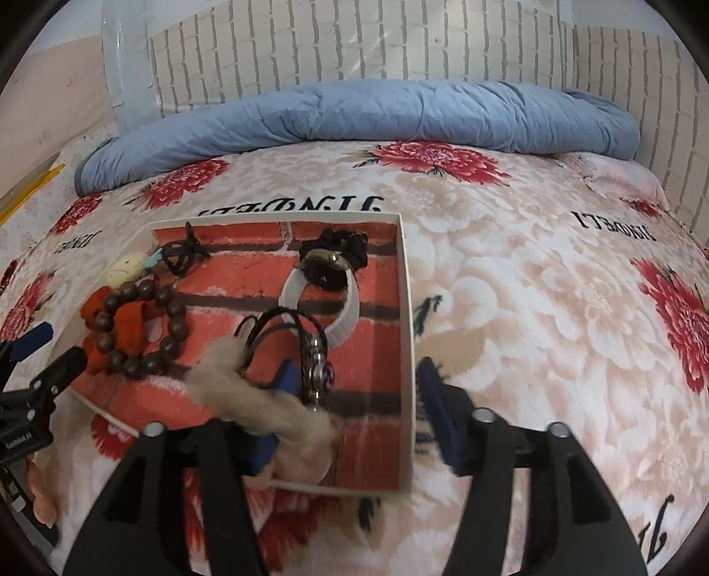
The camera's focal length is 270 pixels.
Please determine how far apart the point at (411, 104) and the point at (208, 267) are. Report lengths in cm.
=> 57.7
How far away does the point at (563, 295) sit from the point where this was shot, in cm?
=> 20.5
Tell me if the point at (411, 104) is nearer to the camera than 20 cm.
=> nope
